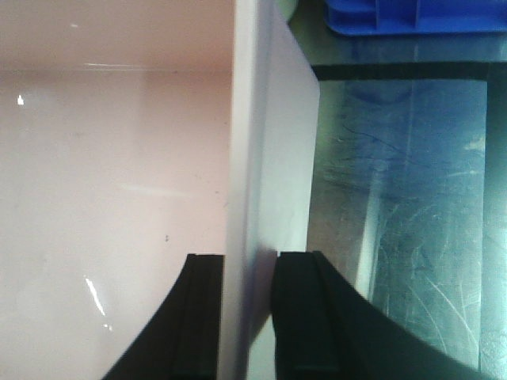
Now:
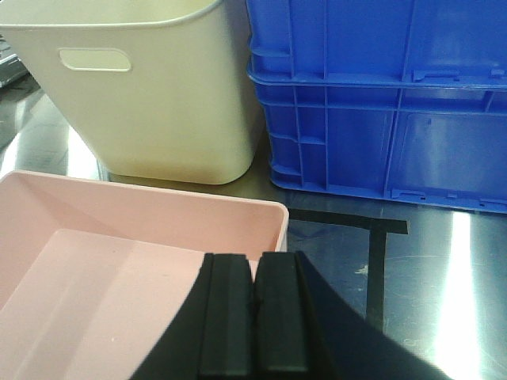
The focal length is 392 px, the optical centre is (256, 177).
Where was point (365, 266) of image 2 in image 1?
[481, 137]
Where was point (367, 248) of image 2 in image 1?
[484, 111]
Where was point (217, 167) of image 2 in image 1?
hidden
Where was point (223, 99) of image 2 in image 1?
out of view
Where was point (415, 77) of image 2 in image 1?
out of view
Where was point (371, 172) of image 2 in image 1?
out of view
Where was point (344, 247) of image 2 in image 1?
[445, 112]
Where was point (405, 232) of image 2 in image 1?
out of view
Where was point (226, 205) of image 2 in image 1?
hidden
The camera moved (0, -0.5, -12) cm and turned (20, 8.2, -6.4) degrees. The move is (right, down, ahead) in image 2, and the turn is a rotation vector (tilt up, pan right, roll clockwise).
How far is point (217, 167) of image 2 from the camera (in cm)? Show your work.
In image 1: hidden, so can't triangulate
Estimated depth: about 48.0 cm
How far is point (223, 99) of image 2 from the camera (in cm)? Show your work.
In image 1: out of view, so can't triangulate
Estimated depth: about 40.5 cm
